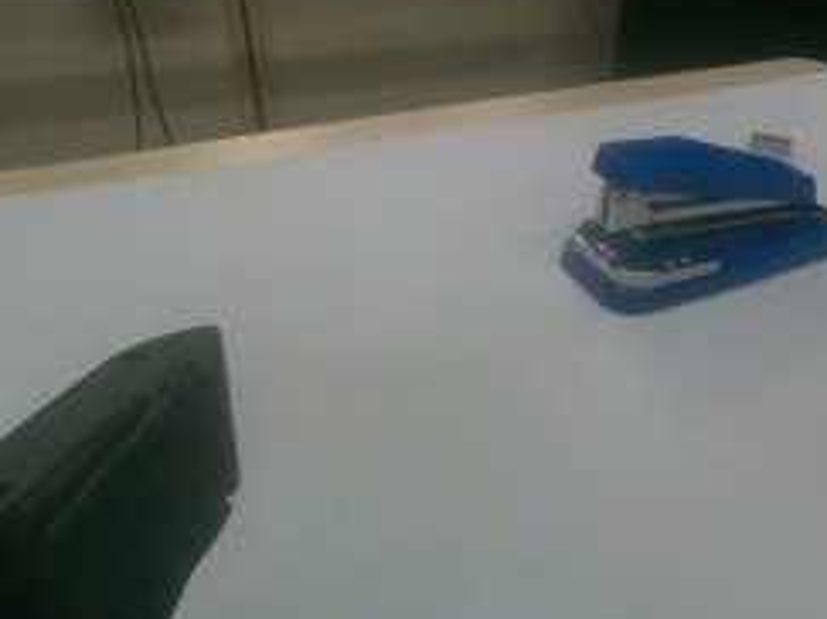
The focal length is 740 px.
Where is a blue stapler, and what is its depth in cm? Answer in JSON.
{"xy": [712, 219], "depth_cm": 32.3}
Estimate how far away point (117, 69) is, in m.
1.316
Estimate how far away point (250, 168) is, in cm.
40.6
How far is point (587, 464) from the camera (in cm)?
23.4
